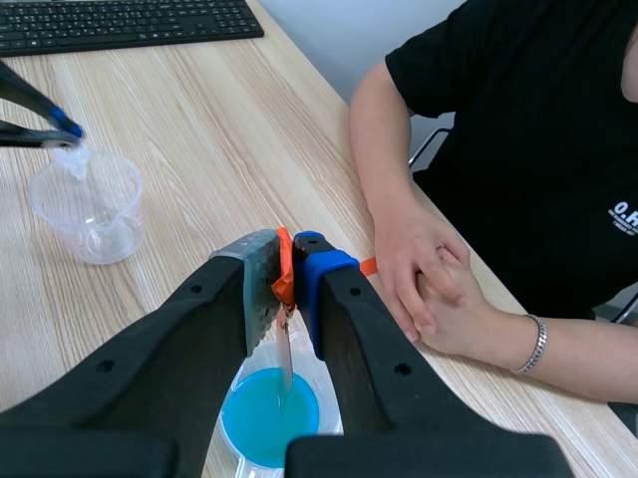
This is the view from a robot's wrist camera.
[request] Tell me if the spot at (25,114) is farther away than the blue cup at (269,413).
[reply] Yes.
